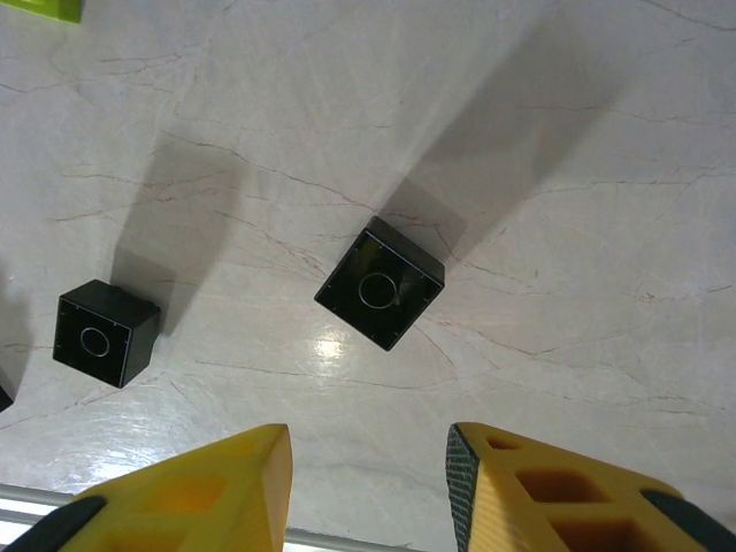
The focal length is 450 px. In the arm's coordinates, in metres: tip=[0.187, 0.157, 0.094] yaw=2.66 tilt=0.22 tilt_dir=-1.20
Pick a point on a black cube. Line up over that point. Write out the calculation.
Black cube: pixel (380, 282)
Where the gripper would land: (399, 325)
Error right in the image: about -0.007 m
Error up in the image: about 0.015 m
Image right, in the arm's axes = (cos(yaw), sin(yaw)) = (cos(2.66), sin(2.66)) = (-0.886, 0.463)
Image up, in the arm's axes = (-sin(yaw), cos(yaw)) = (-0.463, -0.886)
Move = error right * image right + error up * image up = -0.007 * (-0.886, 0.463) + 0.015 * (-0.463, -0.886) = (-0.001, -0.017) m
New position = tip + move = (0.187, 0.157) + (-0.001, -0.017) = (0.186, 0.140) m
Distance to move = sqrt((-0.001)^2 + (-0.017)^2) = 0.017 m
Already lined up (within 0.02 m)? 0.017 < 0.02, so yes
